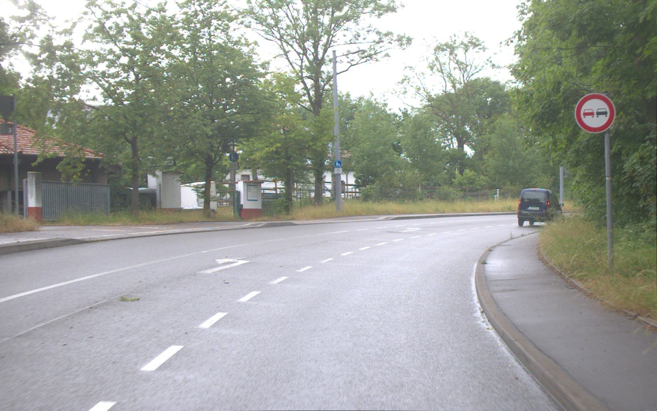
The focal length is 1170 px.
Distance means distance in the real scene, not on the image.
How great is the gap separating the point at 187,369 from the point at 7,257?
512 inches

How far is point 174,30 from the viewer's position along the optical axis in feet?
135

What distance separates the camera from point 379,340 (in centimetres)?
1203

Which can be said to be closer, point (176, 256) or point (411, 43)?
point (176, 256)

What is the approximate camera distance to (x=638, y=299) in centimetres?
1271

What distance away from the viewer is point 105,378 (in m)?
9.33

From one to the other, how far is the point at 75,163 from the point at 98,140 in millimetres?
1651

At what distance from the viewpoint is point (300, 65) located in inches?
2535

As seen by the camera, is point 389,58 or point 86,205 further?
point 389,58

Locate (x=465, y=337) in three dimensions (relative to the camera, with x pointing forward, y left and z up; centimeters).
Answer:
(1246, -148, -144)

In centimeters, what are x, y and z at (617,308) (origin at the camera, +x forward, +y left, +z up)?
(1308, -325, -118)

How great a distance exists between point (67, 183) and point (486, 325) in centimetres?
3032

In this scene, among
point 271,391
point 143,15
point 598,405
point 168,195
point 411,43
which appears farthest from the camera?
point 411,43

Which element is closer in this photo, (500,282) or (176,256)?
(500,282)

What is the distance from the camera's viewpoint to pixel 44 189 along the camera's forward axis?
39557 millimetres

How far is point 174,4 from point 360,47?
2762 cm

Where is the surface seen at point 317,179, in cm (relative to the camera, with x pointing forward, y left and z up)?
(6551, 53, 118)

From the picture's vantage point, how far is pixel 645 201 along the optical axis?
76.4ft

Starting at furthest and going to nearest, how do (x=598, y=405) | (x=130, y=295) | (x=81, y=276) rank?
(x=81, y=276)
(x=130, y=295)
(x=598, y=405)

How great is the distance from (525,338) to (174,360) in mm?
3556

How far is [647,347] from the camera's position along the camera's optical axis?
1030cm

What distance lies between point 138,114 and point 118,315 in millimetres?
26865

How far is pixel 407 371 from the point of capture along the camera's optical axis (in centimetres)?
1001
